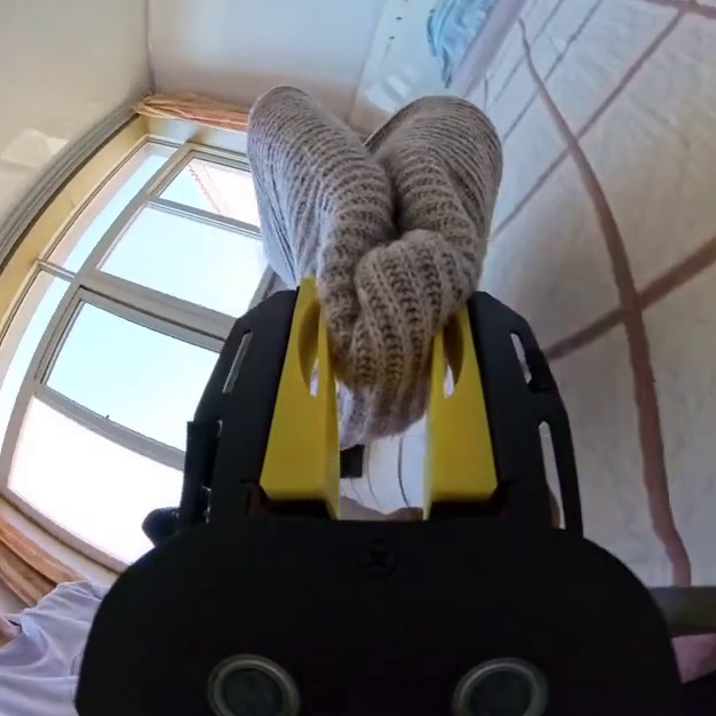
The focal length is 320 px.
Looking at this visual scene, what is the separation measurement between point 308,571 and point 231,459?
0.104 ft

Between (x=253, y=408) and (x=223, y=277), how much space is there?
2.113 m

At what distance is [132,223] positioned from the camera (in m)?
1.918

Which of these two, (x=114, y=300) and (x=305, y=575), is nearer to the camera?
(x=305, y=575)

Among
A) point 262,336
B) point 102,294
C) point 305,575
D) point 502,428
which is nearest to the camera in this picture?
point 305,575

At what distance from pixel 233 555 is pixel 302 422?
0.034m

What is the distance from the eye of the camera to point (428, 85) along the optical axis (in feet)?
5.434

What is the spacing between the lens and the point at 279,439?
72 millimetres

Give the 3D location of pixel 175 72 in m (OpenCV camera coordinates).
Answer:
(-1.629, -2.315, 1.752)

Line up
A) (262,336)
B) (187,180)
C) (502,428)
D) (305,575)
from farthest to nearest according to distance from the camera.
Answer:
(187,180) → (262,336) → (502,428) → (305,575)

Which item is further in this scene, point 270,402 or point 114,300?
point 114,300

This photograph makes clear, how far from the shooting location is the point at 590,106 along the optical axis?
0.202 meters

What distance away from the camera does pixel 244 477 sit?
0.066 m

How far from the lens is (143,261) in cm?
185.6

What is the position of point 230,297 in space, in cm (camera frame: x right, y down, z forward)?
(-80.5, -36.0, 189.7)

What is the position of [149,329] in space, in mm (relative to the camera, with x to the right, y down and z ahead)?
(-1308, -143, 1765)

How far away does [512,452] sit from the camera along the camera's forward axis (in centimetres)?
6.5

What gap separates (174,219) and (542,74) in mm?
2444

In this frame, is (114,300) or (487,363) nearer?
(487,363)

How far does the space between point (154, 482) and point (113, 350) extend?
830 millimetres

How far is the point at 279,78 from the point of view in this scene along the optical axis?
1825 millimetres

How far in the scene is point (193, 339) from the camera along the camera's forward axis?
1.758 metres

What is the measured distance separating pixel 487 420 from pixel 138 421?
205.0 centimetres
